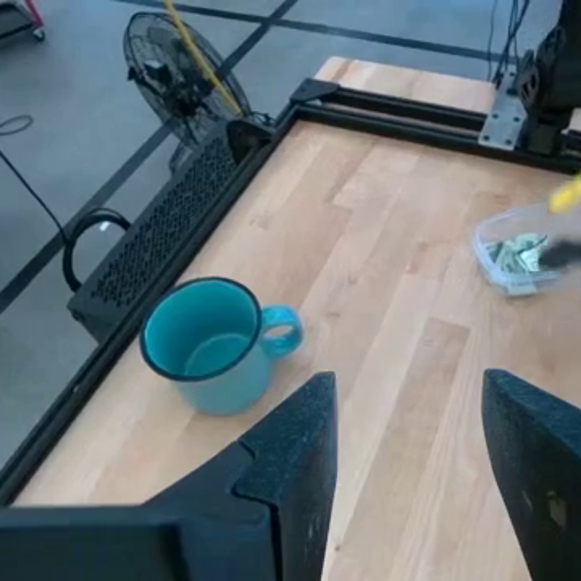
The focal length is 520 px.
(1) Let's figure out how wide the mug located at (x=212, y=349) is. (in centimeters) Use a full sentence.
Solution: To fit around the mug located at (x=212, y=349), the fingers should spread 13 cm.
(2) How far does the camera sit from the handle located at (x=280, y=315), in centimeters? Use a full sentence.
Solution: The estimated depth of the handle located at (x=280, y=315) from the camera is 50 cm.
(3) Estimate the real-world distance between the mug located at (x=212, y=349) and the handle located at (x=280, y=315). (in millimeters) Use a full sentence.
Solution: distance from the mug located at (x=212, y=349) to the handle located at (x=280, y=315) is roughly 91 mm
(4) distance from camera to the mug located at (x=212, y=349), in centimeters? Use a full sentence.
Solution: The mug located at (x=212, y=349) is at a depth of 54 cm.
